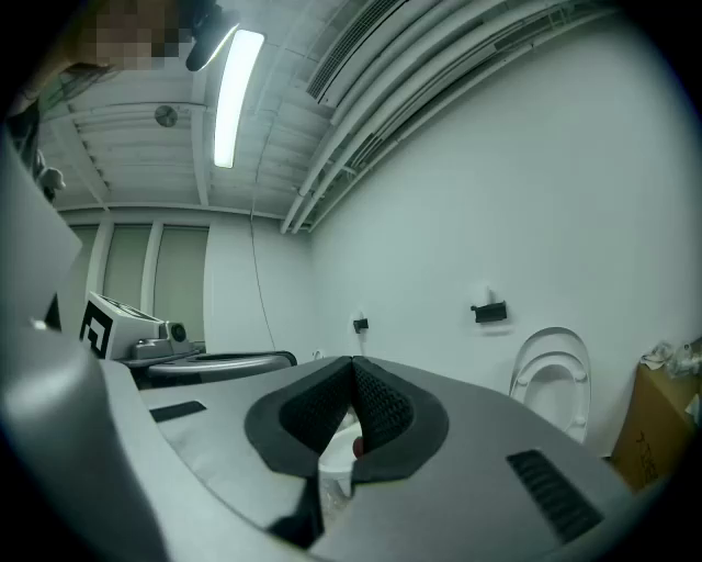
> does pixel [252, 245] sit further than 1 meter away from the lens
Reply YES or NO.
YES.
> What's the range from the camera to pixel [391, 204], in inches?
Its depth is about 53.2 inches.
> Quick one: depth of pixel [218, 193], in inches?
69.8 inches, roughly.
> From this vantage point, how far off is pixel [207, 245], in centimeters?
Close to 186.3 centimeters.
